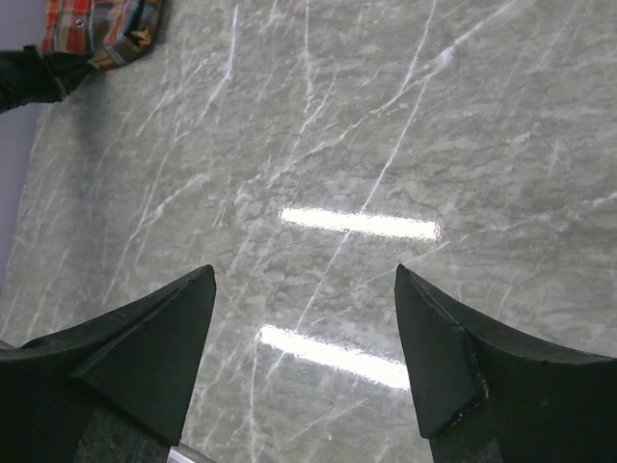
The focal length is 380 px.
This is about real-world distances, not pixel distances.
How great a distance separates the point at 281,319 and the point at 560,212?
0.865 ft

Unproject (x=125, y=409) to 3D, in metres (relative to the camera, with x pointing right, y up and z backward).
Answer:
(-0.042, -0.039, -0.082)

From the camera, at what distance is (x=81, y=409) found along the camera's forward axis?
0.219 feet

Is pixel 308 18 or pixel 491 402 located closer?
pixel 491 402

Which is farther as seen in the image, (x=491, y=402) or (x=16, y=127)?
(x=16, y=127)

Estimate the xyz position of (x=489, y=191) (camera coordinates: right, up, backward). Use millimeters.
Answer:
(141, 31, -308)

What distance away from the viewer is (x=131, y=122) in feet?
1.82

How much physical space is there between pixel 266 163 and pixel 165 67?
0.25 meters

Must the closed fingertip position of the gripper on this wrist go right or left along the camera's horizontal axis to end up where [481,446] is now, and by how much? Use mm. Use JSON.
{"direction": "right", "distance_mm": 38}

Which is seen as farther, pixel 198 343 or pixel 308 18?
pixel 308 18

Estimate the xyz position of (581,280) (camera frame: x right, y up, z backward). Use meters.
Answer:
(0.191, -0.036, -0.270)

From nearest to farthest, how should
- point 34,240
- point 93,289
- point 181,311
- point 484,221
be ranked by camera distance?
1. point 181,311
2. point 484,221
3. point 93,289
4. point 34,240

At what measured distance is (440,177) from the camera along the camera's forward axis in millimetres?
329

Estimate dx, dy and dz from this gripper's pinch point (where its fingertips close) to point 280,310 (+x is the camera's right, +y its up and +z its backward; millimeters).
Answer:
(-32, -64, -239)

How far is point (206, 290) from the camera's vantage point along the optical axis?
14.2 cm

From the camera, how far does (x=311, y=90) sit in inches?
16.01

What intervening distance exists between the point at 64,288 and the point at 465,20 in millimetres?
645

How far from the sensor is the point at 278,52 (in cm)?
43.7

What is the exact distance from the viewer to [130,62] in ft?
1.90

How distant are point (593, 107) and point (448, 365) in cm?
28.9

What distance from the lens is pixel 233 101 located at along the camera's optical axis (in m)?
0.46

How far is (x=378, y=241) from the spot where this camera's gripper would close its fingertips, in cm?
20.8

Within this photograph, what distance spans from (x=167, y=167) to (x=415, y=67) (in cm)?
33.5

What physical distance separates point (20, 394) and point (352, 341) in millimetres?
313

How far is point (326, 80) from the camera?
400 mm

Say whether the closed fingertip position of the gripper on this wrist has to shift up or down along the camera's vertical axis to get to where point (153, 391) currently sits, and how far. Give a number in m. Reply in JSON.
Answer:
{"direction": "down", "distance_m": 0.023}

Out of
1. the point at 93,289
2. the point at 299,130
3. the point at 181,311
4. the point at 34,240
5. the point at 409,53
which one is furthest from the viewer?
the point at 34,240
